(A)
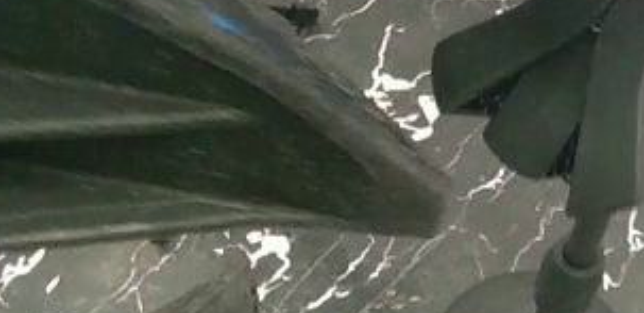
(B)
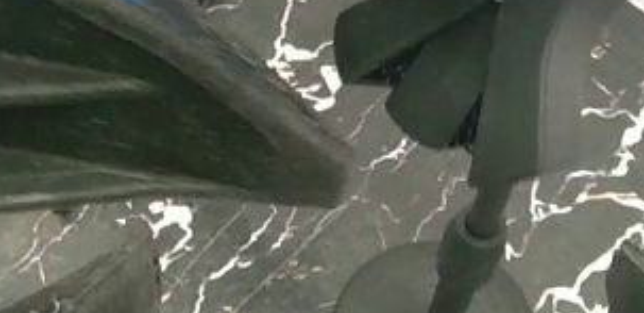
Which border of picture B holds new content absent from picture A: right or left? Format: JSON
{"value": "right"}
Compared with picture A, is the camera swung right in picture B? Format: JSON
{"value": "yes"}
